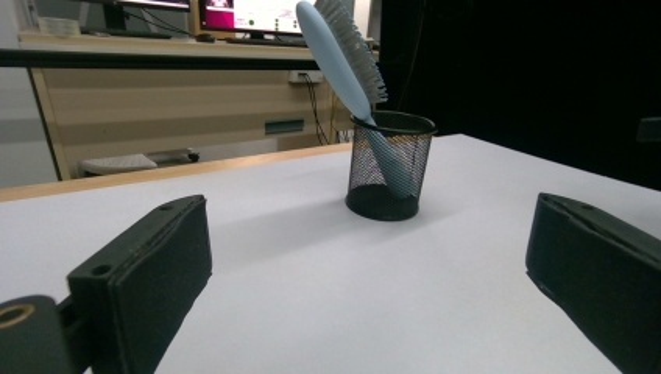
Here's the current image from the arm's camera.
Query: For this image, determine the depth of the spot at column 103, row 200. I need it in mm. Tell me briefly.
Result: Around 350 millimetres.
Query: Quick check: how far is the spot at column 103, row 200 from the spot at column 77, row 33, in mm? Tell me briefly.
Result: I get 1091 millimetres.
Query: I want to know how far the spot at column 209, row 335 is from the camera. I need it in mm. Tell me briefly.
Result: 204 millimetres or so.
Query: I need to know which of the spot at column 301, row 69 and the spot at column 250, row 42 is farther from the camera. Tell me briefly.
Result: the spot at column 250, row 42
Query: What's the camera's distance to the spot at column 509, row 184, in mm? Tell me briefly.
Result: About 477 millimetres from the camera.
